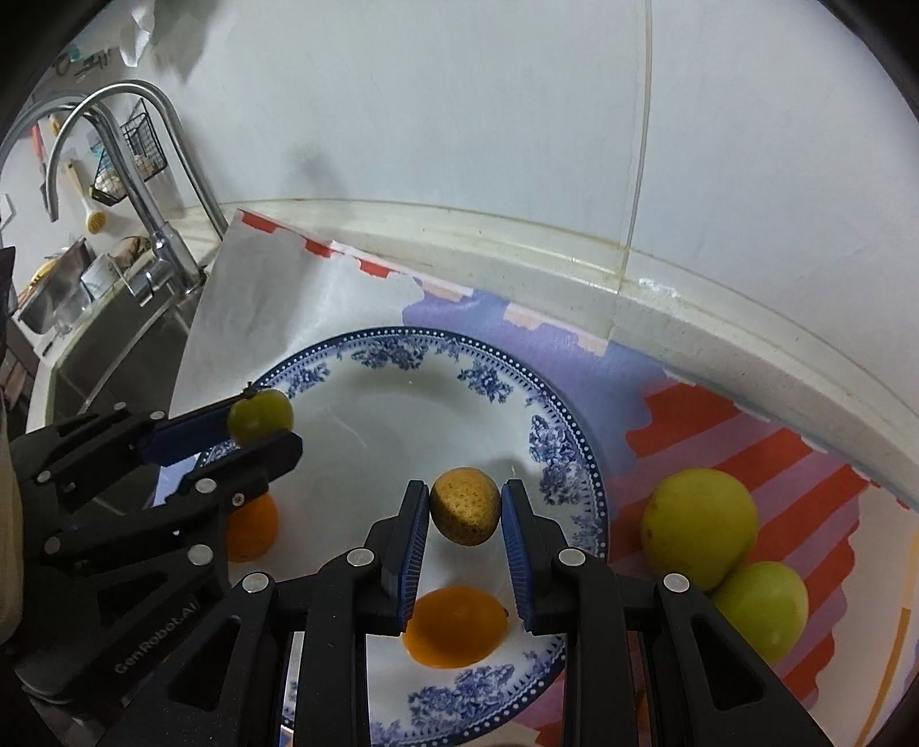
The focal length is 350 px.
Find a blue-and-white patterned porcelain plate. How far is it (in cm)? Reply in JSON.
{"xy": [566, 454], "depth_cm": 15.0}
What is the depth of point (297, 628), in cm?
5.9
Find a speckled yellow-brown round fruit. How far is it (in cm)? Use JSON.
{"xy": [466, 504], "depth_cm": 10.8}
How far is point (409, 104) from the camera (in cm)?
14.5
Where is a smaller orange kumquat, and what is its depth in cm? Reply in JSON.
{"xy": [457, 630], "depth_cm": 9.9}
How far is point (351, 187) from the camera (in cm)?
22.0
